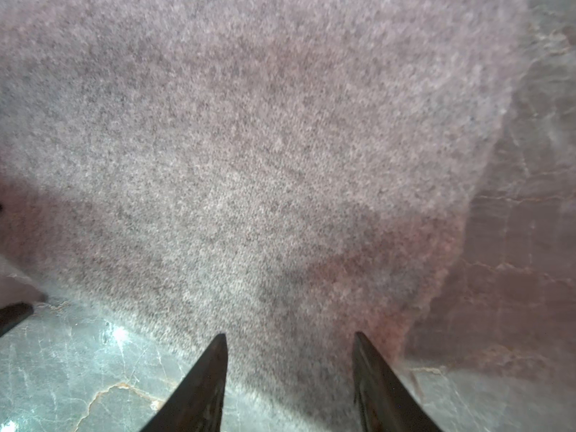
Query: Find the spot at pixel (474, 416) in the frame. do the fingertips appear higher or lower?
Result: The fingertips are higher in the frame.
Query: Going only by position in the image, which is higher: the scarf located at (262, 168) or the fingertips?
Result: In the image, the scarf located at (262, 168) appears higher than the fingertips.
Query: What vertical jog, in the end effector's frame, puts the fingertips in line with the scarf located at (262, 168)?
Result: It's 0.054 m up.
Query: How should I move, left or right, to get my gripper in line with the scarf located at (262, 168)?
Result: Left, I think.
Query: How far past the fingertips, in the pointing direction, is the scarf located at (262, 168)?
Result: About 0.051 m.
